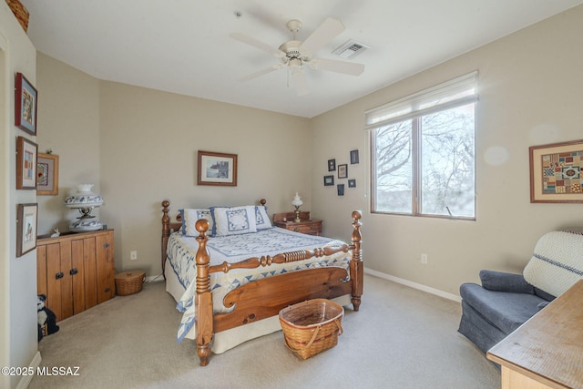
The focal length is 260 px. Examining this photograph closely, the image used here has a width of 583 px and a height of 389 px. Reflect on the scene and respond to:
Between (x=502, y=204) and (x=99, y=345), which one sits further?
(x=502, y=204)

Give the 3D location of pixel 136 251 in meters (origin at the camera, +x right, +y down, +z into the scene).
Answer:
(-2.06, 0.76, 3.47)

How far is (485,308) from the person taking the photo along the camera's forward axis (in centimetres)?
178

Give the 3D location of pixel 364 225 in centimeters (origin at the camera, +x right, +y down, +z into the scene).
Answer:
(109, 46, 388)

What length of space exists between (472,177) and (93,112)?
4.41 metres

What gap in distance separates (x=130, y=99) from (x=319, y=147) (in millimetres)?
2969

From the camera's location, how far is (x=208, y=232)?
3.44 m

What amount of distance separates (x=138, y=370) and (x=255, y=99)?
138 inches

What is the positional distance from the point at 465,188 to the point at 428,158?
57 cm

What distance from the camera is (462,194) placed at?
2838 mm

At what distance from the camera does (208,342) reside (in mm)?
1803

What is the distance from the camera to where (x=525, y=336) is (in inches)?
32.6

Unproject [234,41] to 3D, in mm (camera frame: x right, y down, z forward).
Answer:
(-537, -1442, 2459)

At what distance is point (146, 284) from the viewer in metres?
3.45

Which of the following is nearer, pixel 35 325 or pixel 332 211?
pixel 35 325

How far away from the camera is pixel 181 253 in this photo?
2654 mm

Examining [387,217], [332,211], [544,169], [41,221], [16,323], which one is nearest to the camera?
[16,323]

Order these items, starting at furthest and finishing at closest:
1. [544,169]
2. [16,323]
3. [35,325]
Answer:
[544,169]
[35,325]
[16,323]

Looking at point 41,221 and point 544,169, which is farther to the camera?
point 41,221

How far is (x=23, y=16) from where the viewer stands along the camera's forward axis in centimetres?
174

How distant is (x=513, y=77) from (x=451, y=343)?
7.91 ft

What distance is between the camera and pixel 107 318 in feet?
8.25

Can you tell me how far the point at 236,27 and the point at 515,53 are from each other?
2536mm
